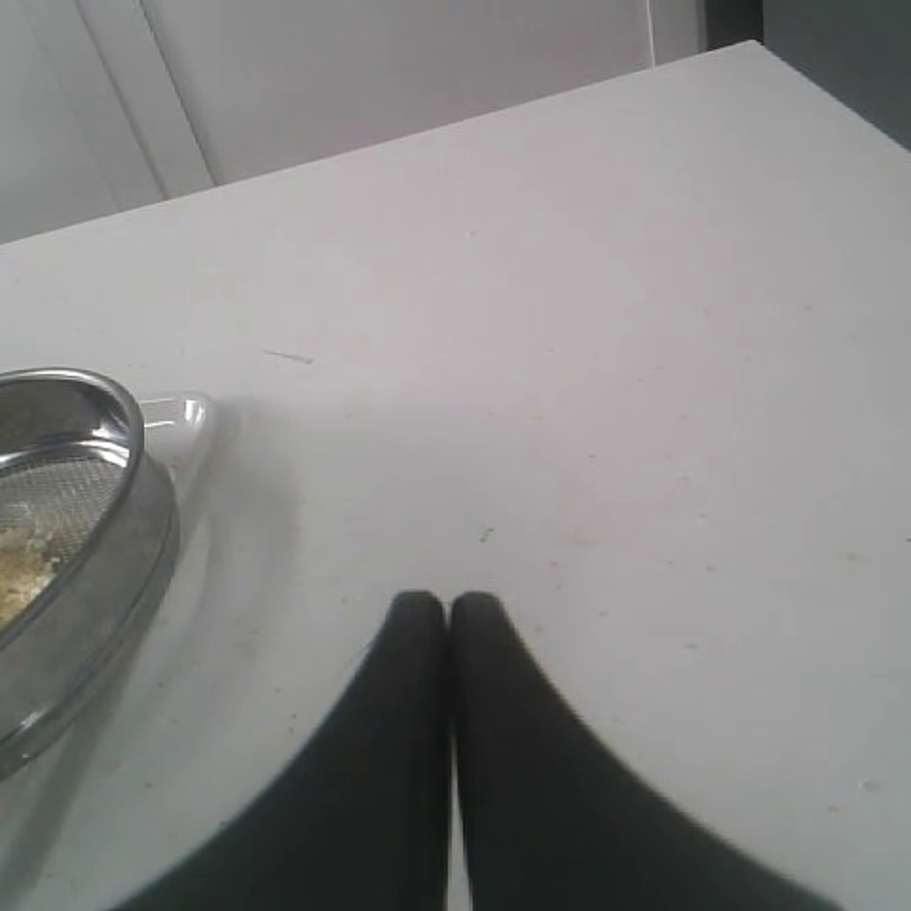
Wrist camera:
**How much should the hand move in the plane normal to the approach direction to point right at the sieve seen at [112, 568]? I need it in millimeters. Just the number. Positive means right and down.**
(-106, 85)

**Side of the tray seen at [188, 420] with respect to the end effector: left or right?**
left

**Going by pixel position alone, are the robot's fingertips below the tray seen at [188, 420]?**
yes

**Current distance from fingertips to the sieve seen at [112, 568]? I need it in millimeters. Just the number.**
225

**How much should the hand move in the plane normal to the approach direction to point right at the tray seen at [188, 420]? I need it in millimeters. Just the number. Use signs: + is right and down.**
(-114, 85)

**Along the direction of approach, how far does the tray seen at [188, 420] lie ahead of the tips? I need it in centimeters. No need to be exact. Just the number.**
32

